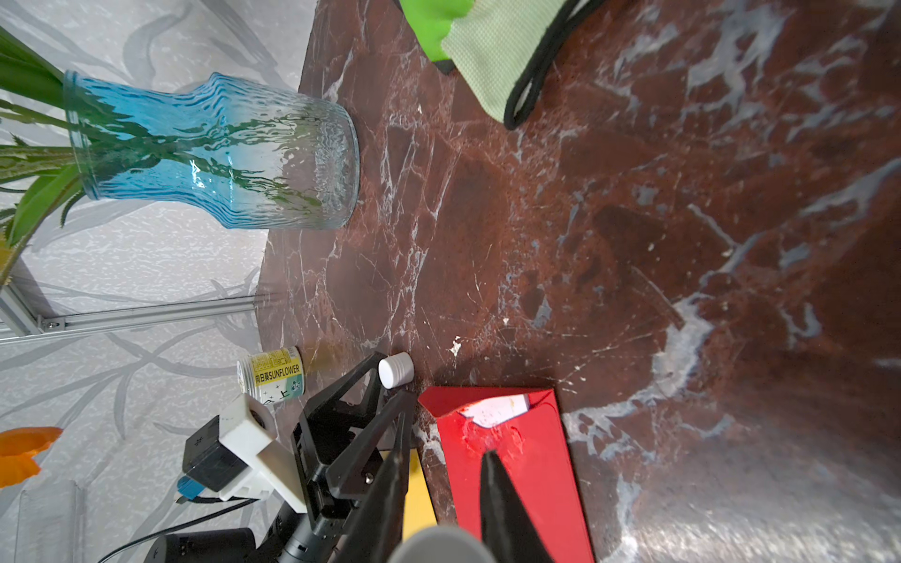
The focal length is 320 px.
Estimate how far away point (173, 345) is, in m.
0.766
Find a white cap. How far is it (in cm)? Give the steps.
Location: (395, 368)
Edge pixels: (379, 376), (412, 365)
Size in the image = √((412 − 379)² + (376 − 365)²) = 35 px
Real size ≈ 3.0 cm
Depth = focal length × real size ÷ size in the image = 320 × 3.0 ÷ 35 = 27.4 cm
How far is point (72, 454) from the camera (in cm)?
60.7
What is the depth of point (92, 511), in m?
0.586
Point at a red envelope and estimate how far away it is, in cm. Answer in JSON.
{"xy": [527, 440], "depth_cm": 18.1}
